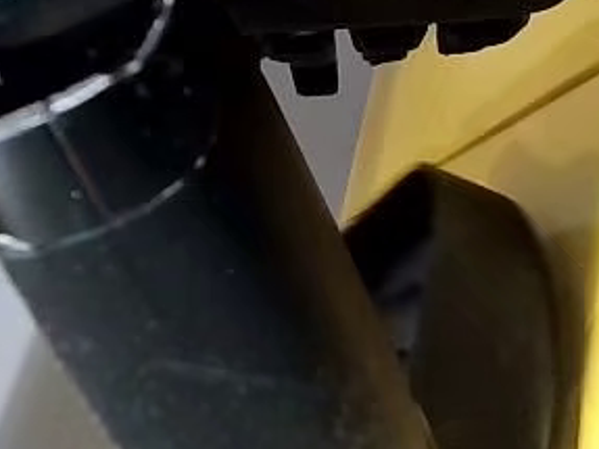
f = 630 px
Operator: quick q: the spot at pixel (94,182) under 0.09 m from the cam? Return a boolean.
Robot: true
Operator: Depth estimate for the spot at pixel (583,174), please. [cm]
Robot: 17.3 cm
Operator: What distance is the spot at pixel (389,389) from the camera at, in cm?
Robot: 7.3 cm
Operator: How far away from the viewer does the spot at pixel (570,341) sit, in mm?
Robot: 157 mm
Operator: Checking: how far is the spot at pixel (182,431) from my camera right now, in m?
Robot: 0.066 m
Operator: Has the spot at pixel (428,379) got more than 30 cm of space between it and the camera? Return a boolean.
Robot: false
